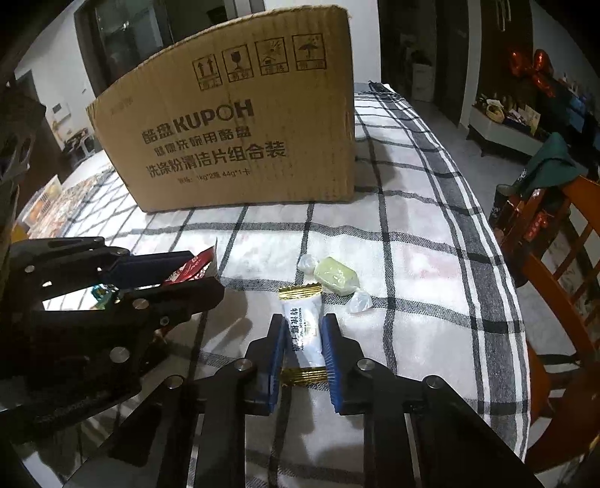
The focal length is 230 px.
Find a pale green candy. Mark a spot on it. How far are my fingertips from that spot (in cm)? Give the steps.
Where the fingertips would meet: pixel (305, 322), depth ≈ 12.9 cm
Pale green candy: pixel (332, 273), depth ≈ 13.9 cm
Forward = object depth − fingertip depth = 13.9 − 12.9 = 1.0 cm
Right of the fingertips ≈ 1.6 cm
Down from the fingertips ≈ -2.8 cm
Total distance = √(forward² + right² + down²) = √(1.0² + 1.6² + (-2.8)²) = 3.4 cm
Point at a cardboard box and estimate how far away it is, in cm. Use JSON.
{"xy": [242, 112], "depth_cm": 12.6}
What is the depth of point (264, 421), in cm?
10.1
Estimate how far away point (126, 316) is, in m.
0.067
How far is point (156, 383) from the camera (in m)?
0.115
